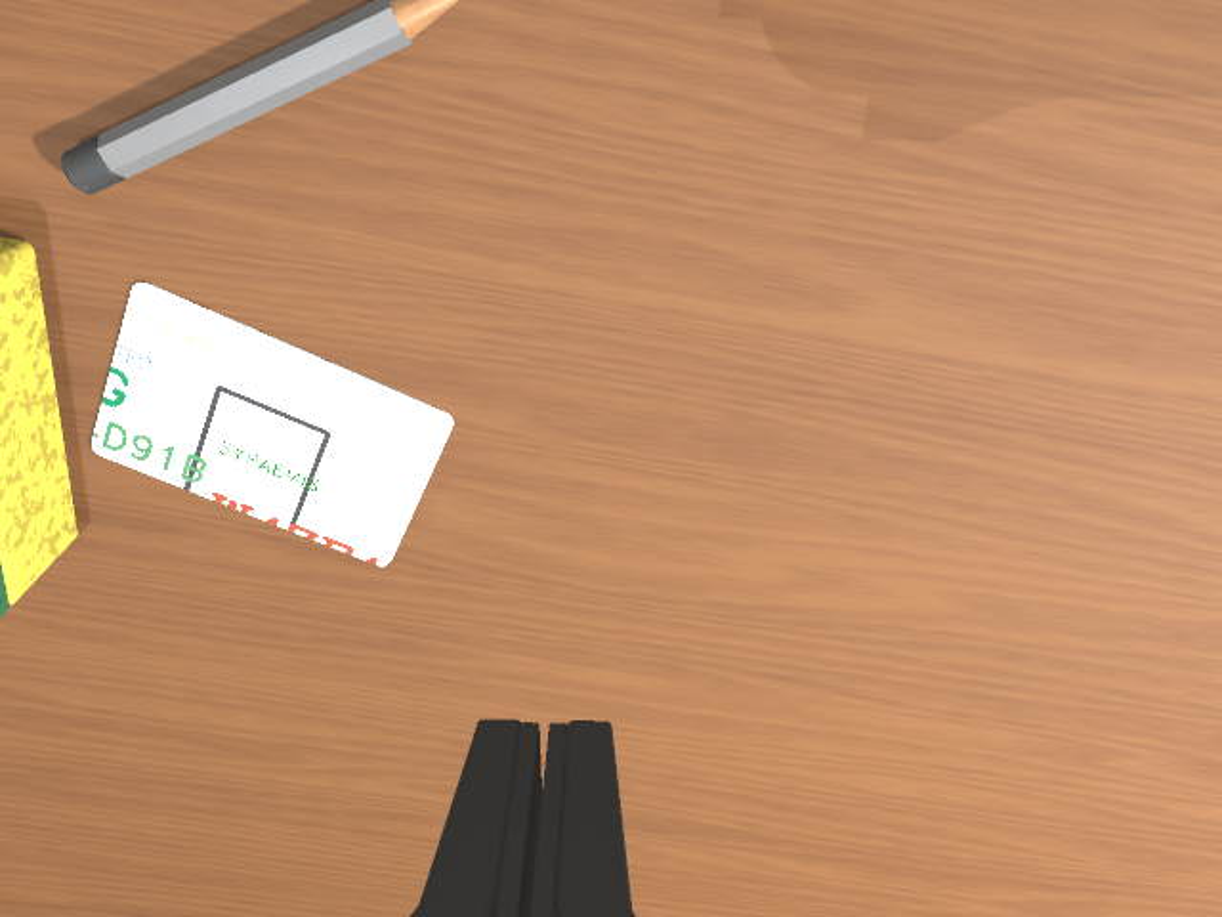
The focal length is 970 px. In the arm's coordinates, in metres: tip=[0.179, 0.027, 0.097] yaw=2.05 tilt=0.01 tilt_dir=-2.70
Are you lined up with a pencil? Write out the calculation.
Pencil: at (249, 90)
Where the gripper would land: (594, 284)
Offset right in the image: about -0.075 m
Offset up in the image: about 0.046 m
Image right, in the arm's axes = (cos(yaw), sin(yaw)) = (cos(2.05), sin(2.05)) = (-0.461, 0.887)
Image up, in the arm's axes = (-sin(yaw), cos(yaw)) = (-0.887, -0.461)
Move = offset right * image right + offset up * image up = -0.075 * (-0.461, 0.887) + 0.046 * (-0.887, -0.461) = (-0.006, -0.088) m
Target = tip + move = (0.179, 0.027) + (-0.006, -0.088) = (0.173, -0.061) m
Length of the move = sqrt((-0.006)^2 + (-0.088)^2) = 0.088 m
Lined up (within 0.02 m)? 0.088 >= 0.02, so no
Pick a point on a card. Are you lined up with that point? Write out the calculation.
Card: at (266, 426)
Where the gripper would land: (594, 284)
Offset right in the image: about -0.087 m
Offset up in the image: about -0.040 m
Image right, in the arm's axes = (cos(yaw), sin(yaw)) = (cos(2.05), sin(2.05)) = (-0.461, 0.887)
Image up, in the arm's axes = (-sin(yaw), cos(yaw)) = (-0.887, -0.461)
Move = offset right * image right + offset up * image up = -0.087 * (-0.461, 0.887) + (-0.040) * (-0.887, -0.461) = (0.076, -0.059) m
Target = tip + move = (0.179, 0.027) + (0.076, -0.059) = (0.255, -0.032) m
Length of the move = sqrt(0.076^2 + (-0.059)^2) = 0.096 m
Lined up (within 0.02 m)? 0.096 >= 0.02, so no
